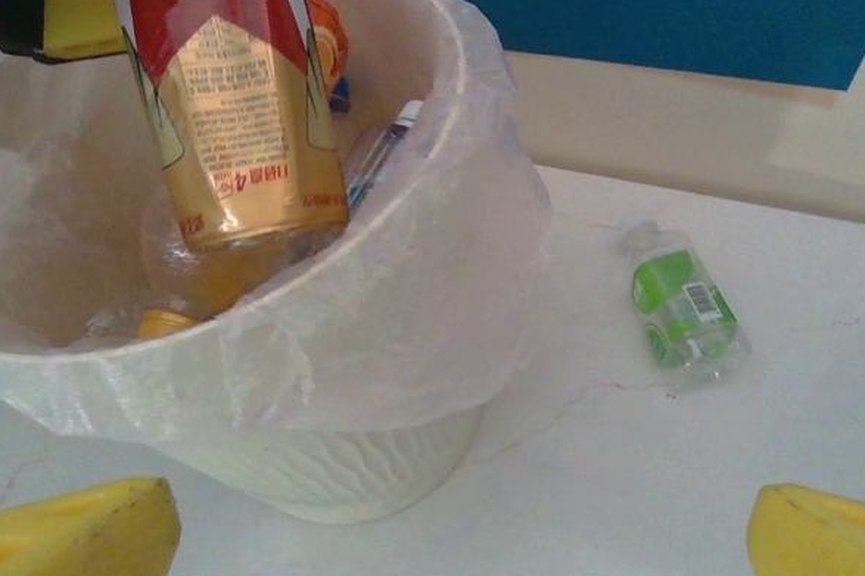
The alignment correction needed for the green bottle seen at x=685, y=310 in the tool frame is 17.0 cm right and 12.8 cm down.
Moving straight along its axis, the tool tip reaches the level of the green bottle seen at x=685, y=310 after 31.8 cm.
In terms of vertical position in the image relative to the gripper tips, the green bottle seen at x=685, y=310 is further up.
